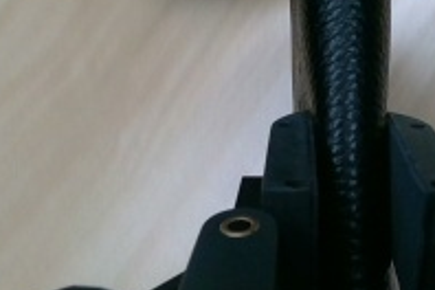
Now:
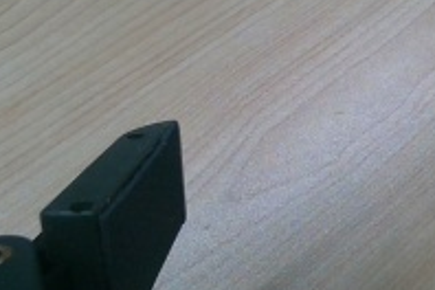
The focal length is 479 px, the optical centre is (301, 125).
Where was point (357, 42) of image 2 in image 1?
hidden
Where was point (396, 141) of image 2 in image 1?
hidden
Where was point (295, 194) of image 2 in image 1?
hidden
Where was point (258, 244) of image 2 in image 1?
out of view
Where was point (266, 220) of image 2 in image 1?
out of view
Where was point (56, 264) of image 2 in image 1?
on the gripper
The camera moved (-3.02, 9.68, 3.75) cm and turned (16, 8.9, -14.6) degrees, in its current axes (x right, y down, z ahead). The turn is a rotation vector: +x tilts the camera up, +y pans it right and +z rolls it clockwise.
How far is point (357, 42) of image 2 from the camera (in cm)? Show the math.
Same point in image 1: hidden, so can't triangulate
Depth ≈ 17.1 cm
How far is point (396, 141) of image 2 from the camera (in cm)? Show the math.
Same point in image 1: hidden, so can't triangulate
Depth ≈ 14.7 cm
